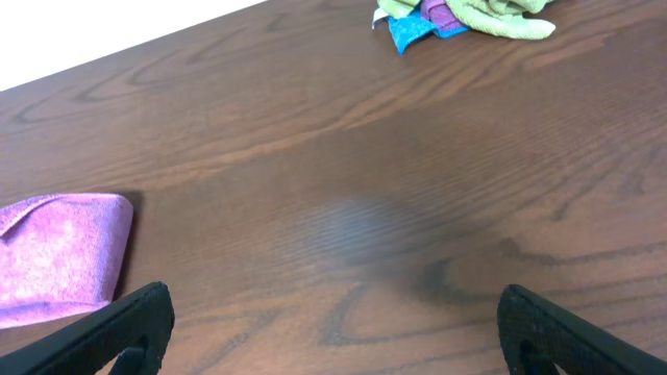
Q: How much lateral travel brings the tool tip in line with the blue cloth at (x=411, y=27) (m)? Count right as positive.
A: 0.103
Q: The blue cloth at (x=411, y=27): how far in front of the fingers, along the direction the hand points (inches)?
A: 16.5
